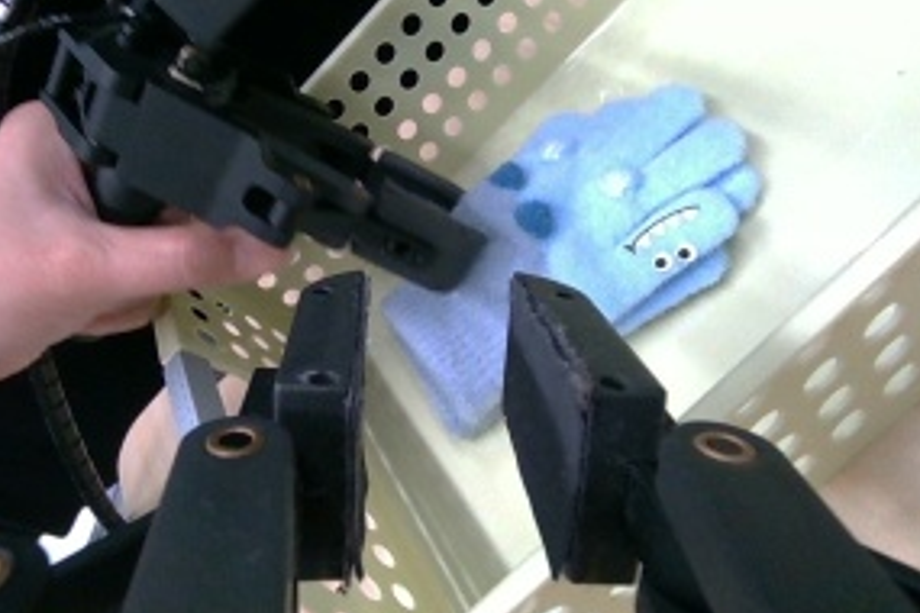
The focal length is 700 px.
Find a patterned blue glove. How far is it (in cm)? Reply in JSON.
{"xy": [608, 211], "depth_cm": 22.8}
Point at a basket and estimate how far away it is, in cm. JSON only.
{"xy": [844, 8], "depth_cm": 23.3}
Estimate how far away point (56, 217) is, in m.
0.202
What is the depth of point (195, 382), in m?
0.237
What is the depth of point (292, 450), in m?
0.068
